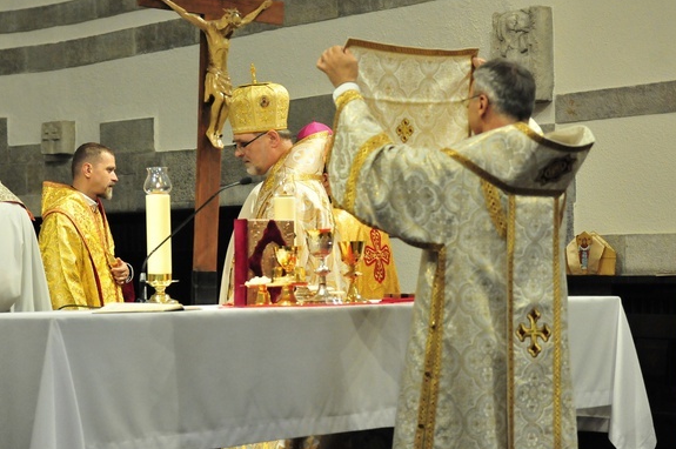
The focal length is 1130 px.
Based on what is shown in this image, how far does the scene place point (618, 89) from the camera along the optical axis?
677cm

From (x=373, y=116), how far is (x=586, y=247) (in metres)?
3.59

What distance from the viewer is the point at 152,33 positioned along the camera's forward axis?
9731 mm

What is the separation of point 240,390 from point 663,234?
3.94 m

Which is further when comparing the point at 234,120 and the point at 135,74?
the point at 135,74

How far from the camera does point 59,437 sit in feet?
9.31

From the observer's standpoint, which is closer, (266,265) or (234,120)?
(266,265)

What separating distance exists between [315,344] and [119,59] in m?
7.07

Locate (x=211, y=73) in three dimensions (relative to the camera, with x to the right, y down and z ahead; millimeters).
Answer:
(-490, -583, 4378)

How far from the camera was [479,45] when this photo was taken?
7493 mm

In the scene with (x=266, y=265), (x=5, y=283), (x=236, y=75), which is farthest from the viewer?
(x=236, y=75)

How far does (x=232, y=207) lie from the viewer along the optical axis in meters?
9.05

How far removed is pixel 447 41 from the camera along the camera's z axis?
7694 millimetres

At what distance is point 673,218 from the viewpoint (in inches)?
257

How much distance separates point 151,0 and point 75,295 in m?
1.98

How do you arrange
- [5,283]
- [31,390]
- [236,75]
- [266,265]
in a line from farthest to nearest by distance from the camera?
[236,75], [5,283], [266,265], [31,390]

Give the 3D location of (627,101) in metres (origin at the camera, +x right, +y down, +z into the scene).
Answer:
(1.74, -0.74, 6.73)

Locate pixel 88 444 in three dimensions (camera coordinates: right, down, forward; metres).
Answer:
(-0.64, 0.57, 2.93)

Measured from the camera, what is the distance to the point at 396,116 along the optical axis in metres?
3.78

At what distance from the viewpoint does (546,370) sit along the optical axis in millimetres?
3211

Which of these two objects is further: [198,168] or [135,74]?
[135,74]

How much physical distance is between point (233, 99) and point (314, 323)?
159 centimetres

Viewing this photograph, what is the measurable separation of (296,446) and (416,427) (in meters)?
1.57
